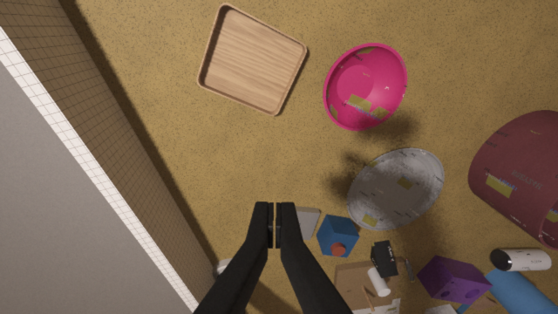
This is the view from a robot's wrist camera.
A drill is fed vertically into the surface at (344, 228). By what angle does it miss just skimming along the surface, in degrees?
0
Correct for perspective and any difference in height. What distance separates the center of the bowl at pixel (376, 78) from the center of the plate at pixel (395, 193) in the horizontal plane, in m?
0.24
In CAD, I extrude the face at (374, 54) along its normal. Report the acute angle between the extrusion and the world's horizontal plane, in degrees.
40
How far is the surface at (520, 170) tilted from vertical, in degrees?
0
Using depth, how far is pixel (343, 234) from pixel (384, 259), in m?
0.18
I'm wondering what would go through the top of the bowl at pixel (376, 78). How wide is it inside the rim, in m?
0.12
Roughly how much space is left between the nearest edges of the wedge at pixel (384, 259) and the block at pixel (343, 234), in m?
0.09
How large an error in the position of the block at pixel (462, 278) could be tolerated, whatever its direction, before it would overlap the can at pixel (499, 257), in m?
0.04
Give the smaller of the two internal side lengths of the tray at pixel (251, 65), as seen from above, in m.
0.11
